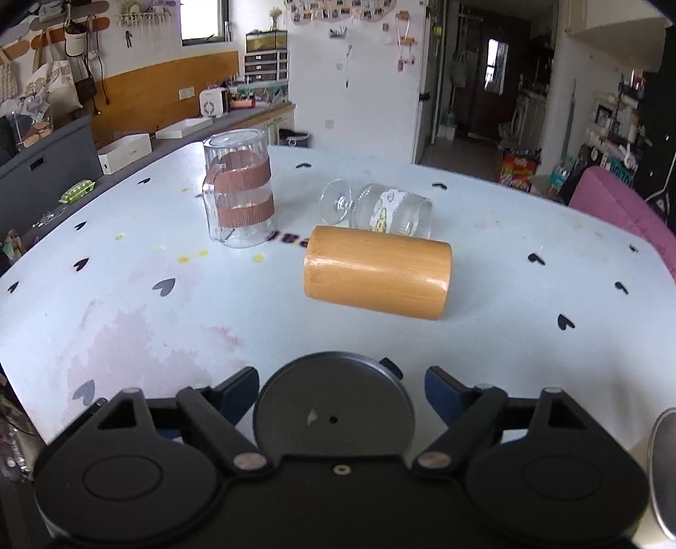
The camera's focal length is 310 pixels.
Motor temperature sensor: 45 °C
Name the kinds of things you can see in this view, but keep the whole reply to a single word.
Containers
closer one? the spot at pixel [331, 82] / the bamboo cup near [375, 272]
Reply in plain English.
Looks like the bamboo cup near [375, 272].
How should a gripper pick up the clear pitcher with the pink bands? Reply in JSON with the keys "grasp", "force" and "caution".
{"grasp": "close around the banded body", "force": "gentle", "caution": "keep it upright and avoid knocking it over"}
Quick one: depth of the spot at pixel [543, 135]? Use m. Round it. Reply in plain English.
The camera is 1.9 m from the spot at pixel [543, 135].
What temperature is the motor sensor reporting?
The motor temperature sensor reports 45 °C.
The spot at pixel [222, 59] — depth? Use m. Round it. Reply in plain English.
The camera is 2.0 m from the spot at pixel [222, 59].
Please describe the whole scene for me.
A white table with dark heart shapes on it fills most of the view, and several containers stand or lie on it. Behind it is a room with a counter along the left, white walls and an open doorway. Dark gripper parts show along the bottom edge.
